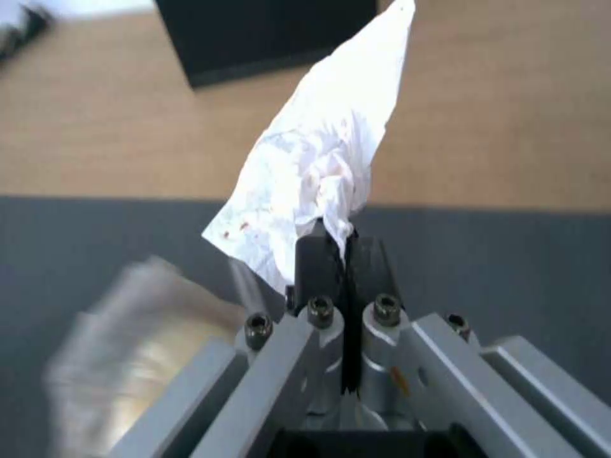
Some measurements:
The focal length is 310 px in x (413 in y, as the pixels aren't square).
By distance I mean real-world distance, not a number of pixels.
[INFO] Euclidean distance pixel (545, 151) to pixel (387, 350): 20.7 centimetres
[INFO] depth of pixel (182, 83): 33.8 centimetres
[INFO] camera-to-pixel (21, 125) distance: 35.9 centimetres
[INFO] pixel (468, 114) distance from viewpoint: 24.5 centimetres
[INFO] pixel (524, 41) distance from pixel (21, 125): 53.4 centimetres
